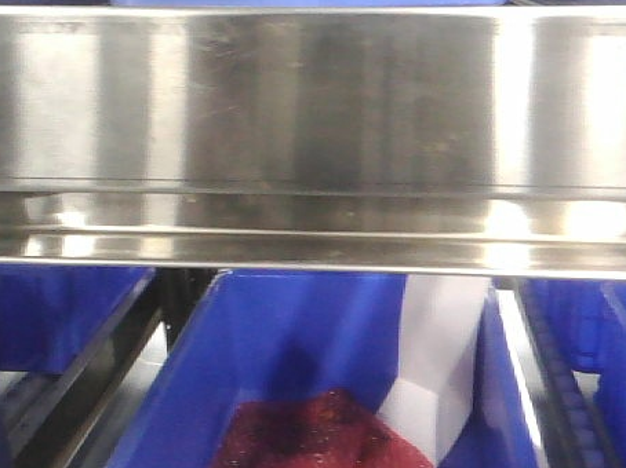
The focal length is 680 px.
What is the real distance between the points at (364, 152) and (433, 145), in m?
0.025
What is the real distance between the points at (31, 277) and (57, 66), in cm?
76.5
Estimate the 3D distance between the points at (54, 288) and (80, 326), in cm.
9.0
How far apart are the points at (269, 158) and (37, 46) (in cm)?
9.3
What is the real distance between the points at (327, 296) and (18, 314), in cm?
43.8
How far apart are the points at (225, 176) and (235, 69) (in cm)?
4.1
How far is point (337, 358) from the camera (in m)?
0.884
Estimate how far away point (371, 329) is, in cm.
86.9
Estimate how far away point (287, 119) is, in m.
0.245
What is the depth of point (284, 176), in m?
0.251
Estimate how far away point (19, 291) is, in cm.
93.2
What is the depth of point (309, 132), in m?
0.246
